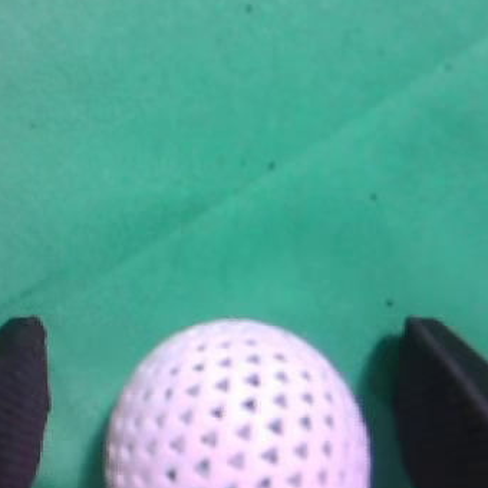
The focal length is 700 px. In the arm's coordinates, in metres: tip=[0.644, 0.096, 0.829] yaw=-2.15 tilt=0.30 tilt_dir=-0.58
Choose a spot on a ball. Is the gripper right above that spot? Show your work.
Ball: pixel (238, 434)
Going straight down, the gripper lands at: (228, 372)
Error right in the image ≈ 0.001 m
Error up in the image ≈ 0.002 m
Image right, in the arm's axes = (cos(yaw), sin(yaw)) = (cos(-2.15), sin(-2.15)) = (-0.547, -0.837)
Image up, in the arm's axes = (-sin(yaw), cos(yaw)) = (0.837, -0.547)
Move = error right × image right + error up × image up = 0.001 × (-0.547, -0.837) + 0.002 × (0.837, -0.547) = (0.001, -0.002) m
Target = tip + move = (0.644, 0.096) + (0.001, -0.002) = (0.645, 0.094) m
Length of the move = √(0.001² + (-0.002)²) = 0.002 m
Lined up (within 0.02 m)? 0.002 < 0.02, so yes
